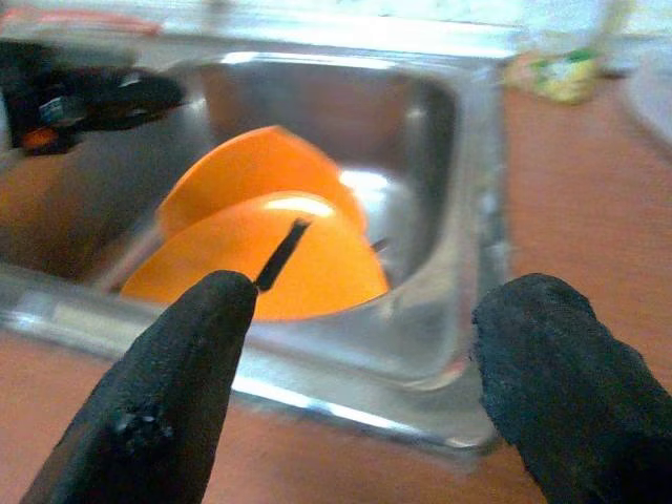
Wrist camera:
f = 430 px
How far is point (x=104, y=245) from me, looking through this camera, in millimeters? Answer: 433
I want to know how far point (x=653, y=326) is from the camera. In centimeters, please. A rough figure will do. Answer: 19
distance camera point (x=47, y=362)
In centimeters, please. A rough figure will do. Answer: 17
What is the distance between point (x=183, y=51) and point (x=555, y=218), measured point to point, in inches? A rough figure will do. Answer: 18
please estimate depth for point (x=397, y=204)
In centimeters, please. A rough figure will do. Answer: 50
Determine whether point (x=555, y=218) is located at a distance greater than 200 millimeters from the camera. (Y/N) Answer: Y.
